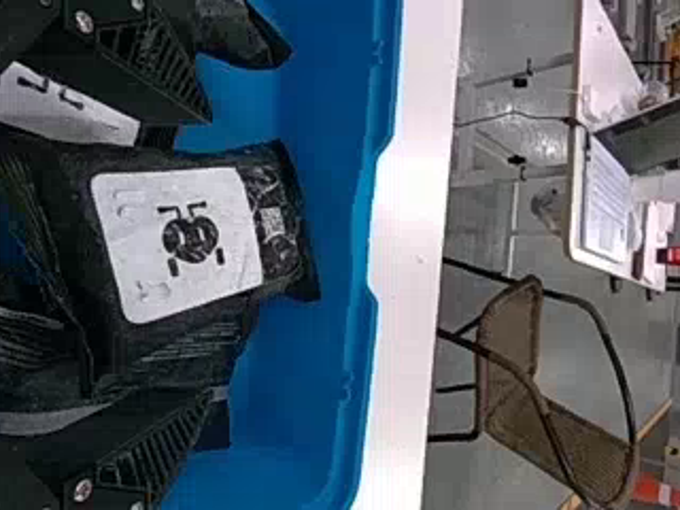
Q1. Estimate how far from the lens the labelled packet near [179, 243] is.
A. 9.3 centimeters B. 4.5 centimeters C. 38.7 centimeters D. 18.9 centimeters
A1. D. 18.9 centimeters

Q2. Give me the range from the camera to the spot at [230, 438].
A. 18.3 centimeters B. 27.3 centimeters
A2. B. 27.3 centimeters

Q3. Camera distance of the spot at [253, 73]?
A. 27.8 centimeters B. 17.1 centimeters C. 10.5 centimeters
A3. A. 27.8 centimeters

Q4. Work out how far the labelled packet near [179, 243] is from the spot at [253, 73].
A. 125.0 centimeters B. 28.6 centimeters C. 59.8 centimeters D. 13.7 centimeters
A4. D. 13.7 centimeters

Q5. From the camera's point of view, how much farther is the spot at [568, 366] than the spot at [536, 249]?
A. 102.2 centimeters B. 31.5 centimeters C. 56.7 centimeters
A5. C. 56.7 centimeters

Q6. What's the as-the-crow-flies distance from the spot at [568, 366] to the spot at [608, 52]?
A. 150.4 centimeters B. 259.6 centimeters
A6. B. 259.6 centimeters

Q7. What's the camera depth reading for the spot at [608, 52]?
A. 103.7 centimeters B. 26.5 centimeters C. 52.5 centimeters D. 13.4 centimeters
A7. A. 103.7 centimeters

